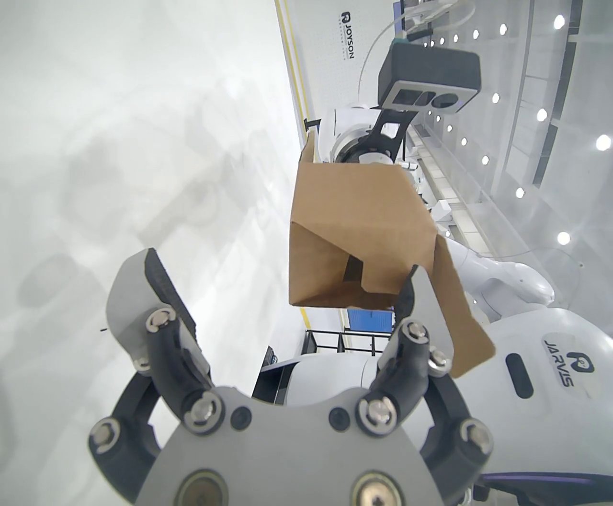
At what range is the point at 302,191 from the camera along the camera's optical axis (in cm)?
14.6

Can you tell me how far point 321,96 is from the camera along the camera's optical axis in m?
2.602

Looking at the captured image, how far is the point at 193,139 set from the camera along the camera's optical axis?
244 mm

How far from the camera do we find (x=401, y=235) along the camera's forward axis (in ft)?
0.401

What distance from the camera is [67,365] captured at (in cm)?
13.1

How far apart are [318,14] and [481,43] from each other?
434.2 centimetres

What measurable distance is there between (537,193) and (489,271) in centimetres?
493.8

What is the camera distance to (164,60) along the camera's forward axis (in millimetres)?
204

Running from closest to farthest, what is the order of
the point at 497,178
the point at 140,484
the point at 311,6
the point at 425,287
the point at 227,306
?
the point at 140,484
the point at 425,287
the point at 227,306
the point at 311,6
the point at 497,178

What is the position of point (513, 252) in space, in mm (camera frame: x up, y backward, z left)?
(90, -4000, -4065)

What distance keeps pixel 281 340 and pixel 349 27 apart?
3.075 metres

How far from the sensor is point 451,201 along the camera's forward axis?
544.4 centimetres

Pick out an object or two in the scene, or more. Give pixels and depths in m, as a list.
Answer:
- carton (355,231): 0.124 m

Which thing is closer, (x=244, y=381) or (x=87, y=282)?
(x=87, y=282)

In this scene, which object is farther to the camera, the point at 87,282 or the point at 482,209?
the point at 482,209

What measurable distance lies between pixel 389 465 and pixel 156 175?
24.1cm

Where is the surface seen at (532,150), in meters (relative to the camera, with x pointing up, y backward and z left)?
(1.804, -3.535, -4.052)

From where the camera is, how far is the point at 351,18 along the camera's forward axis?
2.087 metres
